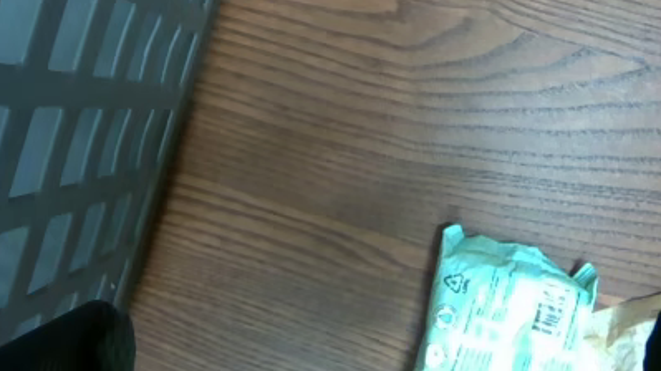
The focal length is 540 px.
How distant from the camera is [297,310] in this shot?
29.8 cm

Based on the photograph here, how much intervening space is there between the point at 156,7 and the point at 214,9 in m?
0.077

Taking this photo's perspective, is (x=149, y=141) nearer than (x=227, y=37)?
Yes

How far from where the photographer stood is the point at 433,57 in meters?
0.272

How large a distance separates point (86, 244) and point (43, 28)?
3.90 inches

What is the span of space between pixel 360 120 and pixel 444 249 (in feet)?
0.260

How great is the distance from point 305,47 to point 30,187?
15.7cm

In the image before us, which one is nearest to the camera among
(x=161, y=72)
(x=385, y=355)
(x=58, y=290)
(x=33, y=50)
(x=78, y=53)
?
(x=33, y=50)

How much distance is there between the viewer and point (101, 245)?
0.235 m

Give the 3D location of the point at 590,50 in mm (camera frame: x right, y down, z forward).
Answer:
(133, -69, 259)

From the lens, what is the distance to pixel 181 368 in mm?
312

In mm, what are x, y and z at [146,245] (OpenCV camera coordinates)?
(-99, 32, 307)

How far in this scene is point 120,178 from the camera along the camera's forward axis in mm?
231

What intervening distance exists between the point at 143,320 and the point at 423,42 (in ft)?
0.705

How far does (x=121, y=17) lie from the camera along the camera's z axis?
185 mm

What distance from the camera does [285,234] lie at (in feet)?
0.966

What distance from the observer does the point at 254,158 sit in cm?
29.3

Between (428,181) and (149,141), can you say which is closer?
(149,141)

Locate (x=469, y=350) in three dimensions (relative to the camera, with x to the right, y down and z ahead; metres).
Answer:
(0.067, 0.079, 0.260)

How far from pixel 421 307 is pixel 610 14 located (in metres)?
0.180

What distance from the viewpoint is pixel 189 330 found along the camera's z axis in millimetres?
309

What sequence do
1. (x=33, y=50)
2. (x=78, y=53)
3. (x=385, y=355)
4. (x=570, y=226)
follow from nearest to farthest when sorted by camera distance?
(x=33, y=50)
(x=78, y=53)
(x=570, y=226)
(x=385, y=355)
